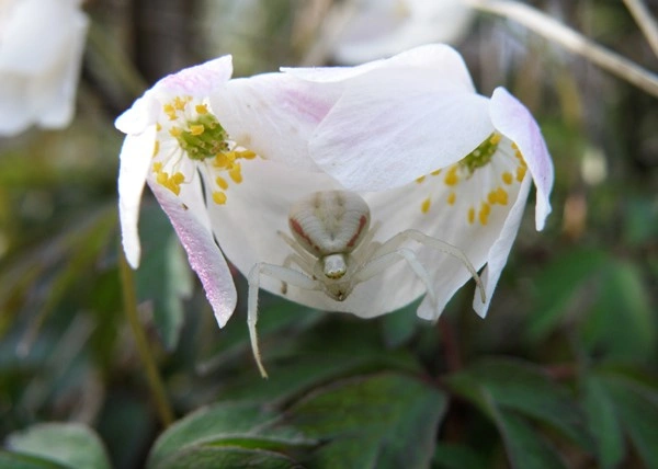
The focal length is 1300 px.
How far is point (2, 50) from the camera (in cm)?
13.4
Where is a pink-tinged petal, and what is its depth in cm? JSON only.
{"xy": [403, 61], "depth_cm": 9.6}
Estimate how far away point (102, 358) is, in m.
0.13
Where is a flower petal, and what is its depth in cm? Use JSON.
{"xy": [265, 242], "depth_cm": 10.4}
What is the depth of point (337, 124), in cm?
9.3
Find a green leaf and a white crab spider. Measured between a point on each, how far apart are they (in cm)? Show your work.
Green leaf: pixel (162, 274), depth ≈ 11.6 cm
White crab spider: pixel (340, 252), depth ≈ 9.7 cm
Difference across the image ≈ 1.6 cm
Depth difference = 11.6 − 9.7 = 1.9 cm
Distance = √(difference across the image² + depth difference²) = √(1.6² + 1.9²) = 2.5 cm
